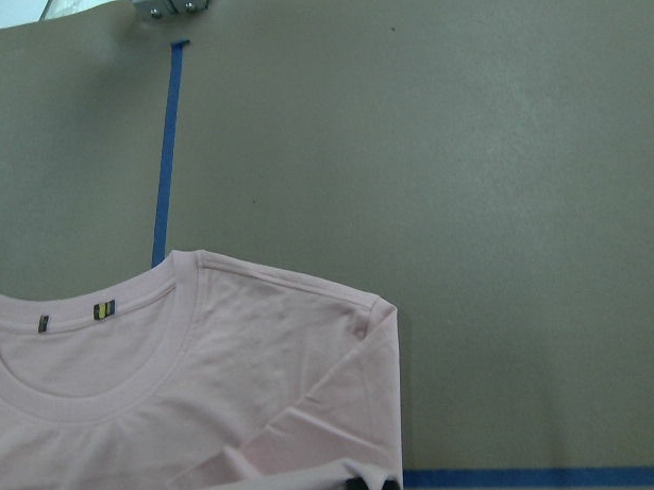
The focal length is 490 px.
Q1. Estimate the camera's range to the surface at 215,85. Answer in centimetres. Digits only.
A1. 40.4

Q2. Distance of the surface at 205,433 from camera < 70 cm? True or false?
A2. true

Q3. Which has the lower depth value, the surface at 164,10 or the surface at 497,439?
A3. surface at 497,439

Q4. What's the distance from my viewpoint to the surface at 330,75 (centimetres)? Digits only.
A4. 38.5

